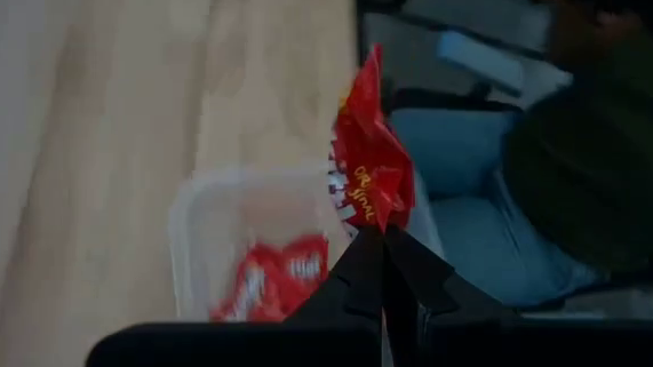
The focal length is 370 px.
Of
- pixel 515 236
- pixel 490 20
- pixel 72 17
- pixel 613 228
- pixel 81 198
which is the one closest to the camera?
pixel 81 198

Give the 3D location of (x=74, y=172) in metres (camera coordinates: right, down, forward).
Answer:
(-0.239, -0.011, 0.357)

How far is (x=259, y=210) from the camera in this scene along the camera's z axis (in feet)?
1.32

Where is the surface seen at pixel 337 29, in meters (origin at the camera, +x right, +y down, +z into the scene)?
(0.017, -0.223, 0.531)

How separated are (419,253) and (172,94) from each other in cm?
40.1

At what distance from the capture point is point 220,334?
35 mm

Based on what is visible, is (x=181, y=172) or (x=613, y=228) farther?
(x=613, y=228)

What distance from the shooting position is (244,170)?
1.355ft

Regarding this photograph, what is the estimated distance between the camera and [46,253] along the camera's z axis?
1.078 ft

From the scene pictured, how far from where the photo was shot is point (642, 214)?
54.0 cm

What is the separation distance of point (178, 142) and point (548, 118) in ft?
2.09

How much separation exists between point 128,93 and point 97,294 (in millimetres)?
206

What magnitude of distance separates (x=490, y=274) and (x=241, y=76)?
57.2cm

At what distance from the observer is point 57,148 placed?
360 mm

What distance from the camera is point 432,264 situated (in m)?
0.08

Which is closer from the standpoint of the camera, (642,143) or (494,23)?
(642,143)

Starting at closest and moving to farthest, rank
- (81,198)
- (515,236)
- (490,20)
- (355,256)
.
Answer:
1. (355,256)
2. (81,198)
3. (515,236)
4. (490,20)

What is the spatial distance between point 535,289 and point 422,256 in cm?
75.7

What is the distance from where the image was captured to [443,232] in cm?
70.4

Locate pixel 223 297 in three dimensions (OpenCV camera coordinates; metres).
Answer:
(-0.099, 0.110, 0.362)

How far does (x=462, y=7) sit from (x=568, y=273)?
1.63m

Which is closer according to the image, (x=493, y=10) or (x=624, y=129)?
(x=624, y=129)

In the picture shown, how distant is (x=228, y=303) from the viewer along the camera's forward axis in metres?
0.36
